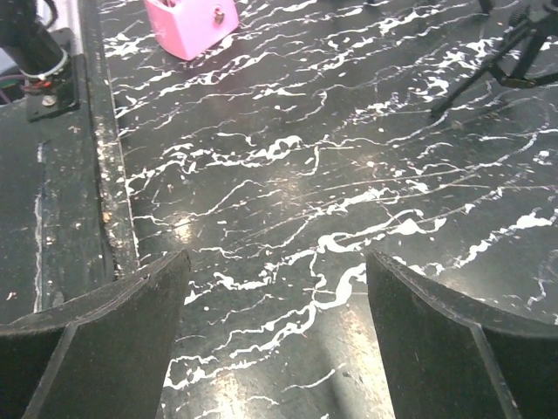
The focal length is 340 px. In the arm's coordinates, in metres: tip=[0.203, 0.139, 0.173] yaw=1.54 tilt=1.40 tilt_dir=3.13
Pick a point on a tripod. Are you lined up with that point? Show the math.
Tripod: pixel (534, 26)
Where the gripper would land if lowered straight down: (297, 334)
Gap right in the picture ≈ 0.226 m
Gap up in the picture ≈ 0.243 m
Picture right, in the arm's axes = (cos(yaw), sin(yaw)) = (cos(1.54), sin(1.54)) = (0.031, 1.000)
Picture up, in the arm's axes = (-sin(yaw), cos(yaw)) = (-1.000, 0.031)
Move = gap right × picture right + gap up × picture up = 0.226 × (0.031, 1.000) + 0.243 × (-1.000, 0.031) = (-0.236, 0.234) m
Target = tip + move = (0.203, 0.139) + (-0.236, 0.234) = (-0.033, 0.373) m
Length of the move = √((-0.236)² + 0.234²) = 0.332 m
Lined up (within 0.02 m)? 0.332 ≥ 0.02, so no
